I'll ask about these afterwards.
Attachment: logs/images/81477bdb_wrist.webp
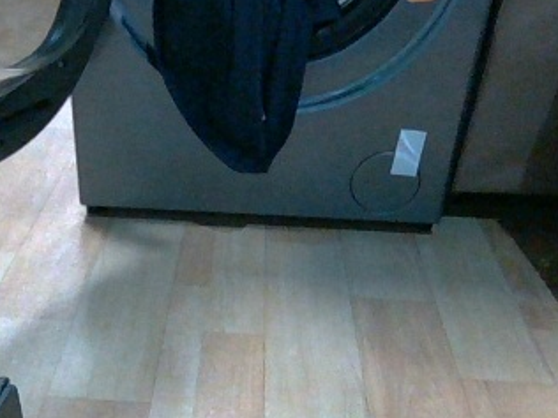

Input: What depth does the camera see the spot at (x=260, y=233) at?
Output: 1217 mm.
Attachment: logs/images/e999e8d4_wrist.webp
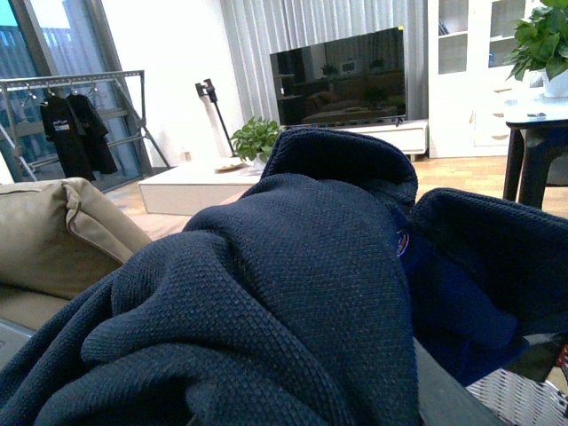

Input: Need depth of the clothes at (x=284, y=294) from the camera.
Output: It's roughly 61 mm from the lens.
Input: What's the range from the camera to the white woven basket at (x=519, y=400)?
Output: Depth: 540 mm.
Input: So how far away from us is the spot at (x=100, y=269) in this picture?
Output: 467 mm from the camera.
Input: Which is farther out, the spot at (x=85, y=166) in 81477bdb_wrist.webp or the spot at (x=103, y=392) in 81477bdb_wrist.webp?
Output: The spot at (x=85, y=166) in 81477bdb_wrist.webp is further away.
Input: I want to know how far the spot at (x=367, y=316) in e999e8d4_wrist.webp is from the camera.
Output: Around 61 mm.
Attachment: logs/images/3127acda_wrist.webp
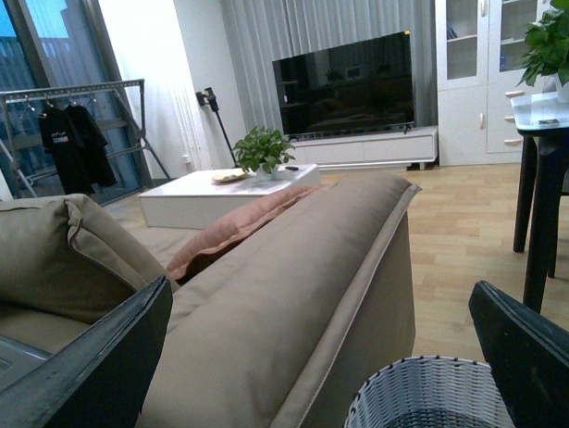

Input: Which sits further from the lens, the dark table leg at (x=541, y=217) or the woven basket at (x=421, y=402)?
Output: Probably the dark table leg.
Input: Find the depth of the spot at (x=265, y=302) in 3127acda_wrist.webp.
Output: Around 486 mm.
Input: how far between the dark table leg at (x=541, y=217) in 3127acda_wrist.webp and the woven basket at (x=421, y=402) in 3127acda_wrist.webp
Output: Around 897 mm, point to point.
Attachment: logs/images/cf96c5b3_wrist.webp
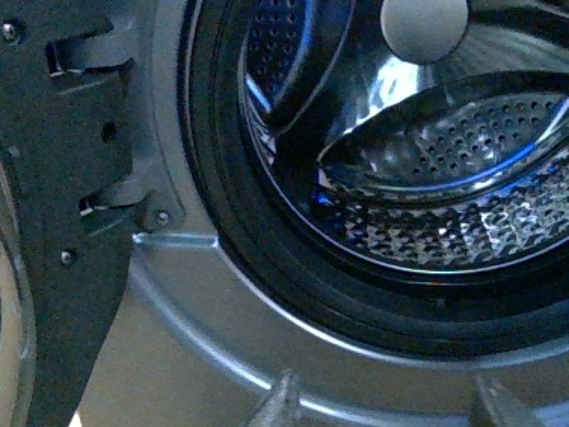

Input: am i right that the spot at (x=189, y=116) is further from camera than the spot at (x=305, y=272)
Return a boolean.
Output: false
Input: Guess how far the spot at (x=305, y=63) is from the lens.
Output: 877 mm or so.
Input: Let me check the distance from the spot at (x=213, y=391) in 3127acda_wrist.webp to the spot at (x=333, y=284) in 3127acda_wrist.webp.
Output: roughly 277 mm
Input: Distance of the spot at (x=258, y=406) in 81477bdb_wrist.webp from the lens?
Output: Looks like 841 mm.
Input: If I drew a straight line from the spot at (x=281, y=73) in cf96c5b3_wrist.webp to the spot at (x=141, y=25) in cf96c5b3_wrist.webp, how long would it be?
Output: Around 529 mm, point to point.
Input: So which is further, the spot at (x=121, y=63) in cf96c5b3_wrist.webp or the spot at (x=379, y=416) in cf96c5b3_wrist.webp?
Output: I'd go with the spot at (x=379, y=416) in cf96c5b3_wrist.webp.
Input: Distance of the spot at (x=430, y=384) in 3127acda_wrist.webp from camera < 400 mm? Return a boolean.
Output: false
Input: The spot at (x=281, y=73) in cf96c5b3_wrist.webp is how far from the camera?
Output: About 884 mm from the camera.
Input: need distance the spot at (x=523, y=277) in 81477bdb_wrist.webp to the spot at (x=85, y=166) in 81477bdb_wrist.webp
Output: Looks like 734 mm.
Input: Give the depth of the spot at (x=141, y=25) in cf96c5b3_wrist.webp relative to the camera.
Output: Roughly 369 mm from the viewpoint.
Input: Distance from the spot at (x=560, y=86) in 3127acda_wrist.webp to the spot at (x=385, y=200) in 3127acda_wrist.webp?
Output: About 1113 mm apart.
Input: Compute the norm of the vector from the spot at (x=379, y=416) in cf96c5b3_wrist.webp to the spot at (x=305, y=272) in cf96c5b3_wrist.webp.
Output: 149 mm
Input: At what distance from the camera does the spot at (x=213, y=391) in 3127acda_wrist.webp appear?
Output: The camera is 356 mm from the spot at (x=213, y=391) in 3127acda_wrist.webp.
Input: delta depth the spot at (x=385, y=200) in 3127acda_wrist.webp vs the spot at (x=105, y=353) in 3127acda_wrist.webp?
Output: The spot at (x=385, y=200) in 3127acda_wrist.webp is farther by 795 mm.
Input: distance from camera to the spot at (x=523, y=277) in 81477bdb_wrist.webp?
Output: It's roughly 1181 mm from the lens.
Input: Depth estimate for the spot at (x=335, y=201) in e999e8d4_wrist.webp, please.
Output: I'd estimate 77 mm.
